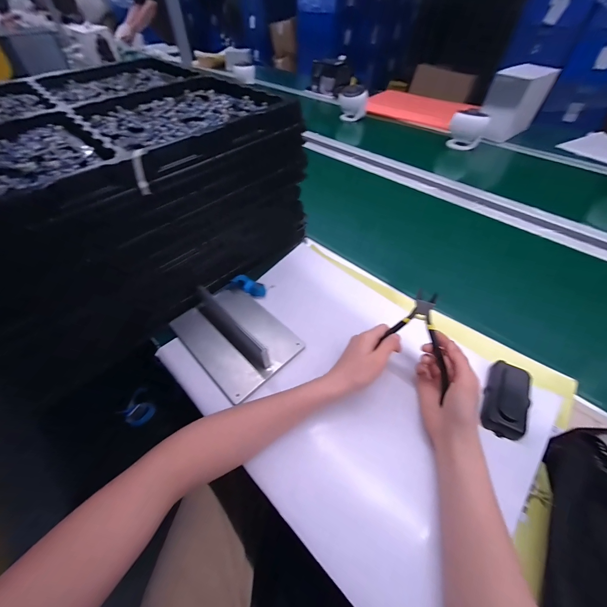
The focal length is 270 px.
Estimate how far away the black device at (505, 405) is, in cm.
38.1
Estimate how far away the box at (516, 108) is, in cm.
101.7
